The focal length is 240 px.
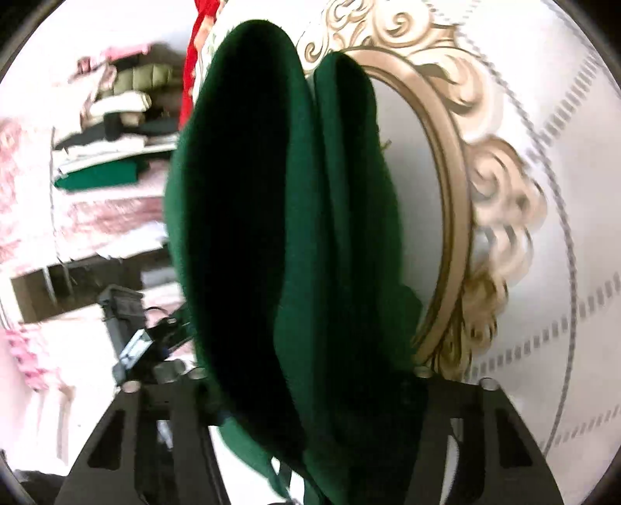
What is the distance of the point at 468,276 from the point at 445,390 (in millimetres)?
55

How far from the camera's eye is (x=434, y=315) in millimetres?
119

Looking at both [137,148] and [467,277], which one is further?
[137,148]

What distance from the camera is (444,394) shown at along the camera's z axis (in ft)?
0.242

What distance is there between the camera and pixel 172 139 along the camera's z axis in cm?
117.1

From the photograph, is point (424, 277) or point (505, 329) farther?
point (424, 277)

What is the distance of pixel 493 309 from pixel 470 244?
0.034 m

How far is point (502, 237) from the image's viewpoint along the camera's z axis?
83 millimetres

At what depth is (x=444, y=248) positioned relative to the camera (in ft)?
0.356

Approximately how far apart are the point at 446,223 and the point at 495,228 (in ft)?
0.088

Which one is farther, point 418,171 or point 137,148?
point 137,148

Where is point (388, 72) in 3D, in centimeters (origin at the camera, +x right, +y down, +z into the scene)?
(4.4, -11.0, 10.4)

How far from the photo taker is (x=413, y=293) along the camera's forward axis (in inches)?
5.02

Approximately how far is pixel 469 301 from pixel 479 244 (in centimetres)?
2.9

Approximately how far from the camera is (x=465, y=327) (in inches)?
4.06

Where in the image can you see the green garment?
(287, 218)

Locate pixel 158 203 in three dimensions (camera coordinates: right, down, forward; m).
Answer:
(-1.162, -0.414, 1.467)

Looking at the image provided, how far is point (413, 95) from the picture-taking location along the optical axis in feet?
0.323
